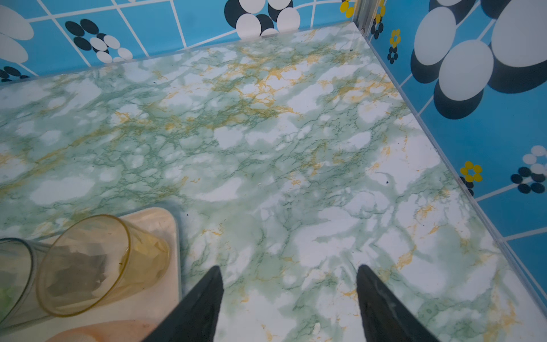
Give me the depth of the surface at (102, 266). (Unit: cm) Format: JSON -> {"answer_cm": 20.7}
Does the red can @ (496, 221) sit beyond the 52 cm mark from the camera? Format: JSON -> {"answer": null}
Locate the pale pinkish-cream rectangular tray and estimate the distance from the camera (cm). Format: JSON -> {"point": [159, 218], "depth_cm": 25.2}
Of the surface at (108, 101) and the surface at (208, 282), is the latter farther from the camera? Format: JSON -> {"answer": false}
